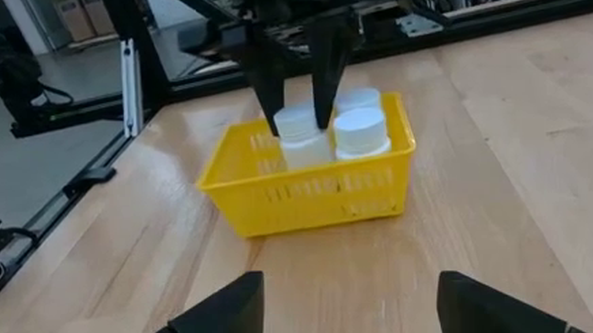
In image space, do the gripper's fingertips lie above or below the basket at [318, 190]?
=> below
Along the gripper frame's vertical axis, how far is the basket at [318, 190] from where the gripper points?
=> down: 0.038 meters
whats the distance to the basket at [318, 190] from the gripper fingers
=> 0.202 meters
